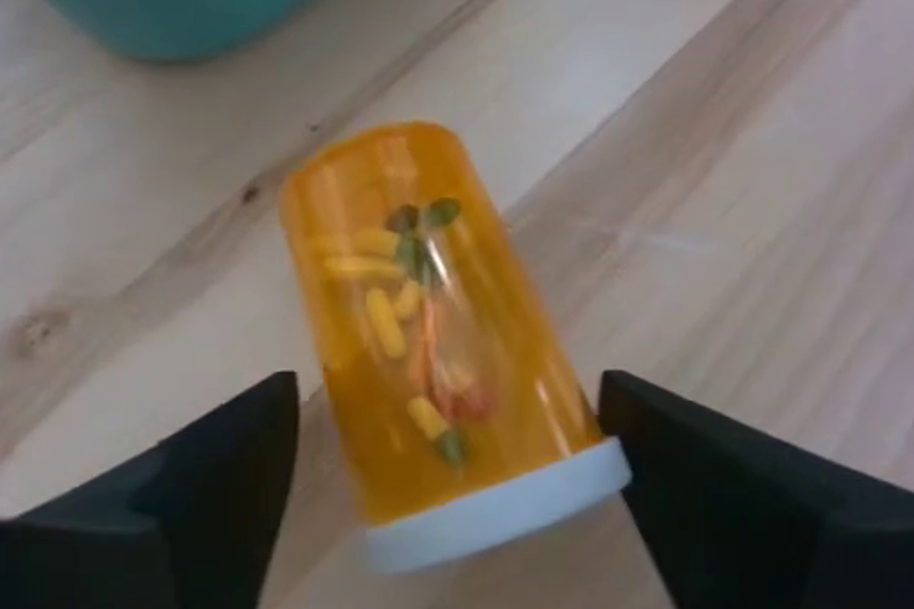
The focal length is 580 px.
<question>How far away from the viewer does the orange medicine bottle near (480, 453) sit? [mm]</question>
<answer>83 mm</answer>
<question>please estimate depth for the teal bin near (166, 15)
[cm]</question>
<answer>12.2 cm</answer>
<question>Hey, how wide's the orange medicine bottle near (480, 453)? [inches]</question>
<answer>1.5 in</answer>
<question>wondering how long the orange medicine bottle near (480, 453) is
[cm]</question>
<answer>6.9 cm</answer>
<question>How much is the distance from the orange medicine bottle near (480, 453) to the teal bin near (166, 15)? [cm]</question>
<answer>11.0 cm</answer>
